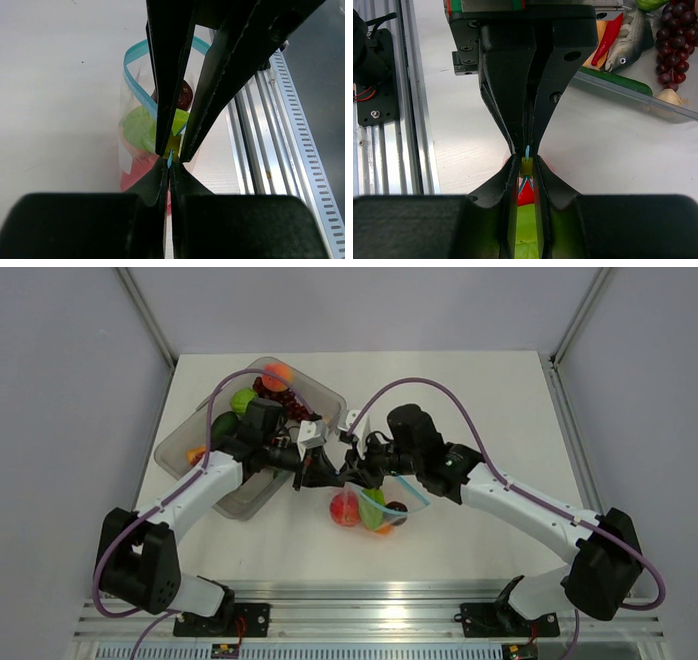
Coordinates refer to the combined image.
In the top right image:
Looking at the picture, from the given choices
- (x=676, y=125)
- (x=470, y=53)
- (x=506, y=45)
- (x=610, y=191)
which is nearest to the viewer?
(x=506, y=45)

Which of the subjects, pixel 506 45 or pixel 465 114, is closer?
pixel 506 45

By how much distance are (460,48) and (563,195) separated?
8.6 centimetres

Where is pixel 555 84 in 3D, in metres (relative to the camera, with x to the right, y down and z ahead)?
(0.015, -0.026, 0.115)

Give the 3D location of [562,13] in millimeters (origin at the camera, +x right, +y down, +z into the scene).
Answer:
(14, -48, 85)

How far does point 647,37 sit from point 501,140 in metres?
0.335

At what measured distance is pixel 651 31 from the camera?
40.9 centimetres

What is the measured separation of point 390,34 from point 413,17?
0.196 feet

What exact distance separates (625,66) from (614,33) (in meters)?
0.060

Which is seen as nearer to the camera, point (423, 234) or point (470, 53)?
point (423, 234)

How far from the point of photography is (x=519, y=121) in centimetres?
13.2

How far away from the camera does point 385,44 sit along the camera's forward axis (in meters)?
0.417

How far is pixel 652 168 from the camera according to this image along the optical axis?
0.352 meters

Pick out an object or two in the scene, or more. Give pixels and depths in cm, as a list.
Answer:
- fish (628,46): 36.2 cm
- red chilli (606,41): 35.9 cm

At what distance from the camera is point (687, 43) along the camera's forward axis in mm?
364

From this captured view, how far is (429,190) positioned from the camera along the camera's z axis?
0.352 metres

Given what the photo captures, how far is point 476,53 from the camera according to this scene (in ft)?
0.376

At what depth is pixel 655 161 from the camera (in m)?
0.355
